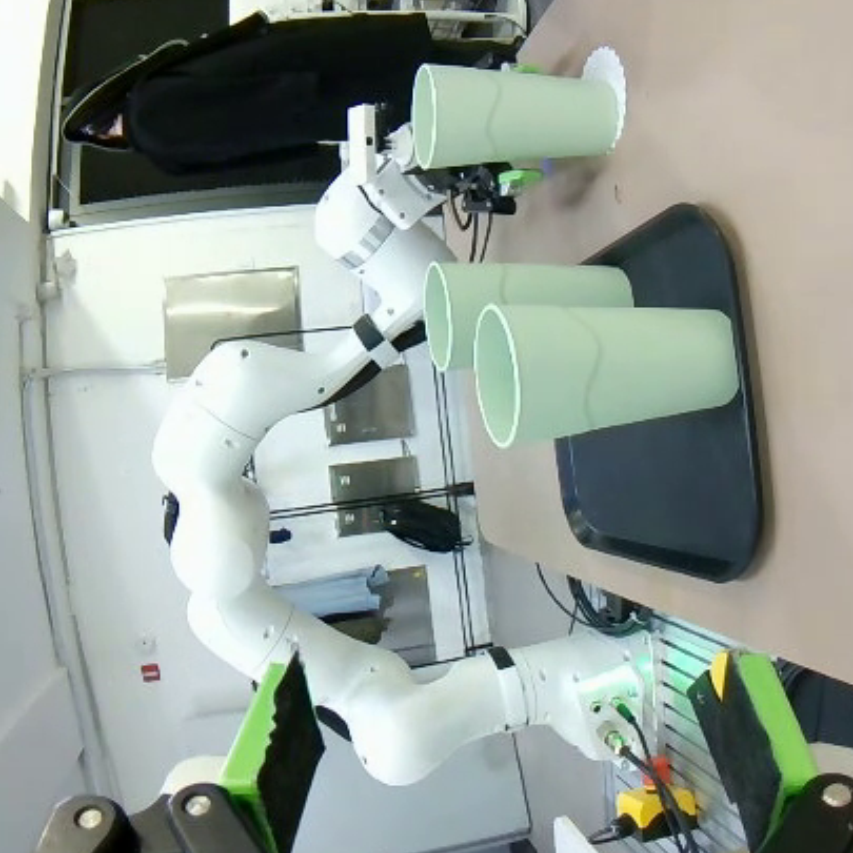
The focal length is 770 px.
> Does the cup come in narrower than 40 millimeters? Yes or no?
No
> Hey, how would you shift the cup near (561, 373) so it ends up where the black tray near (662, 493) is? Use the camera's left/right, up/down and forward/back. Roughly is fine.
Right: 96 millimeters, down: 75 millimeters, forward: 178 millimeters
